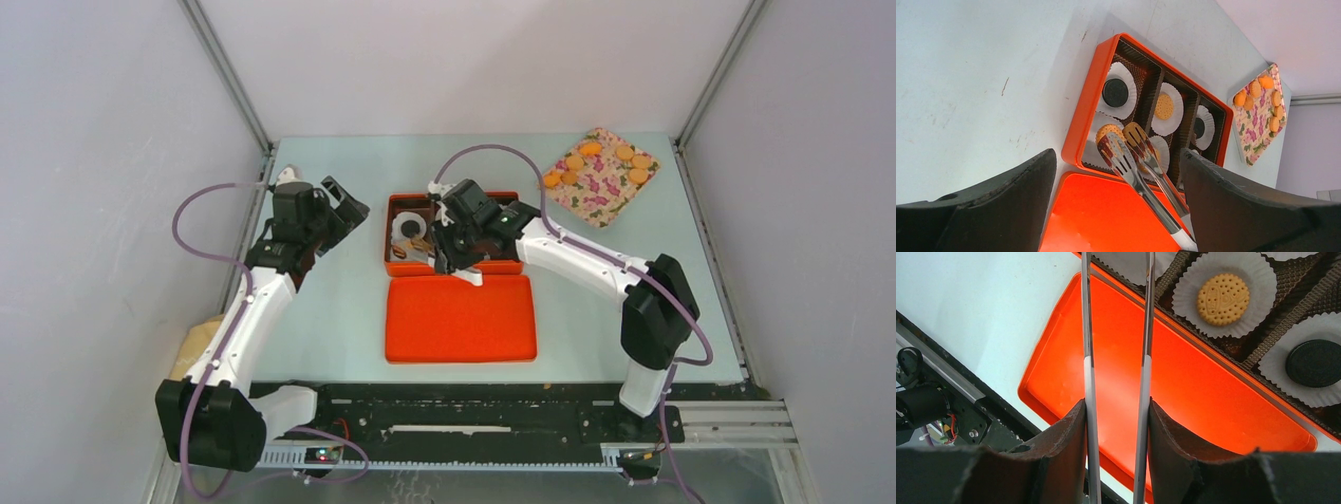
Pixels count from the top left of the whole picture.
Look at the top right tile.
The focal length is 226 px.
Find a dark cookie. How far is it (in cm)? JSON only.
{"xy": [1115, 93], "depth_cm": 36.0}
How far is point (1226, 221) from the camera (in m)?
0.083
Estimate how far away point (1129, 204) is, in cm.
39.8
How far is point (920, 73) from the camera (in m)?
0.237
